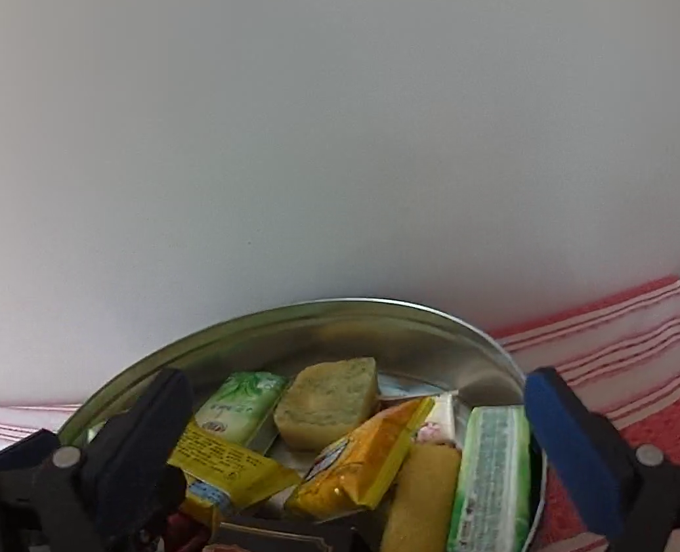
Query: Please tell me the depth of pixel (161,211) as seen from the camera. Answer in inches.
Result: About 9.8in from the camera.
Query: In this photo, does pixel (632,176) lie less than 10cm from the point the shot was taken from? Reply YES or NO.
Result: NO
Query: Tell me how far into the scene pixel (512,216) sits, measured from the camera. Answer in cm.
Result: Somewhere near 25.2cm.
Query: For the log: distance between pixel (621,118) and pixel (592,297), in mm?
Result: Straight line: 140mm.
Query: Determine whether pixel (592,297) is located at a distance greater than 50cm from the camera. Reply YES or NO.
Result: NO
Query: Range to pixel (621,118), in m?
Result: About 0.223m.
